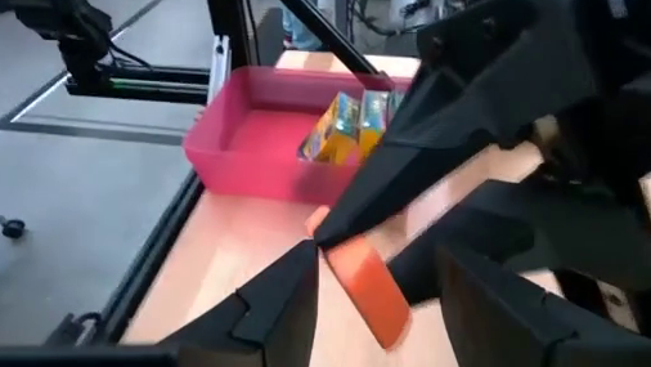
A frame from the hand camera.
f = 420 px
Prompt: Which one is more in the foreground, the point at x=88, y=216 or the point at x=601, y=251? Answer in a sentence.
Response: Of the two, the point at x=88, y=216 and the point at x=601, y=251, the one nearest the camera is the point at x=601, y=251.

